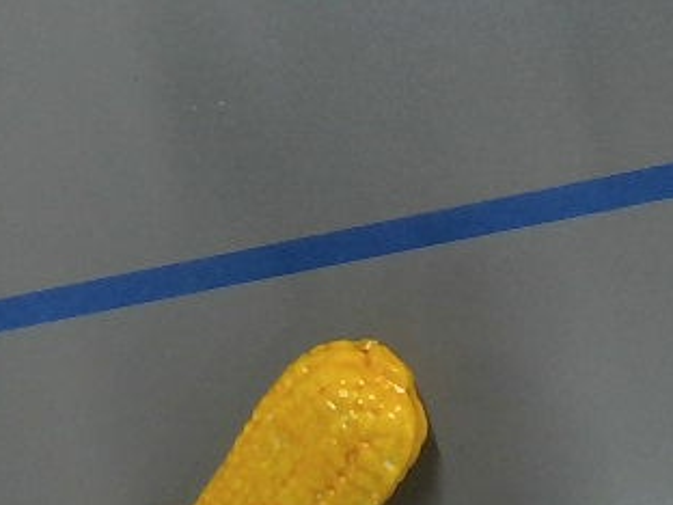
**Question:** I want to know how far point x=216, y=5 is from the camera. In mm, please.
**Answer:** 308 millimetres

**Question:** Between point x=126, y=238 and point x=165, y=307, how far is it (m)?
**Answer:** 0.024 metres

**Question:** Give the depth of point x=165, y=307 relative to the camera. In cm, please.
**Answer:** 31.5 centimetres

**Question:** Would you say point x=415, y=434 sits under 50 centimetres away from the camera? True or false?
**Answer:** True

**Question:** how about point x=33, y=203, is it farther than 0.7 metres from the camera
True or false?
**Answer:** False

